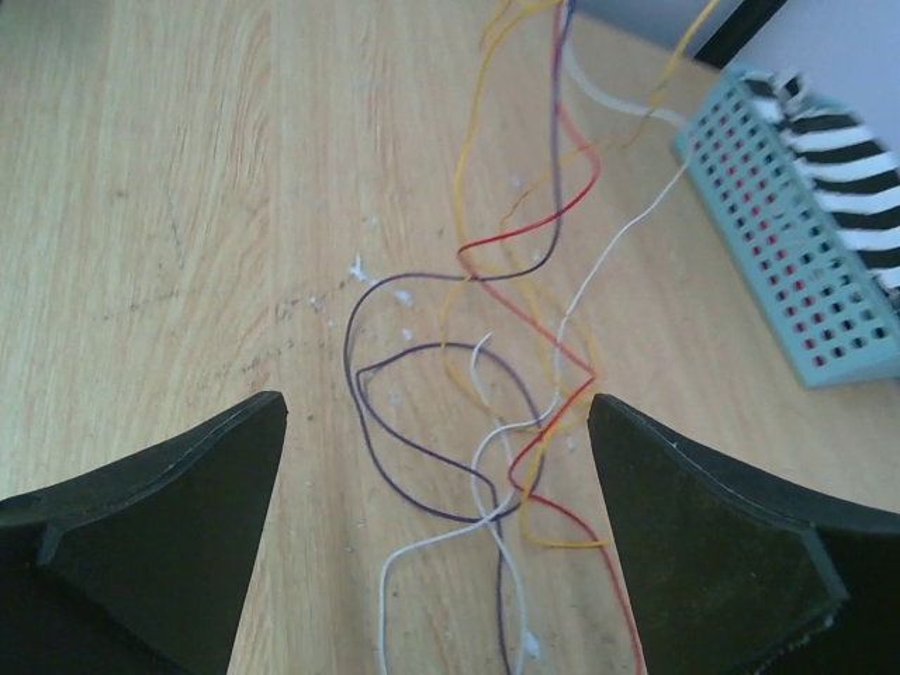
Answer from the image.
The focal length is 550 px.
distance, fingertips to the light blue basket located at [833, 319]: 39.7 cm.
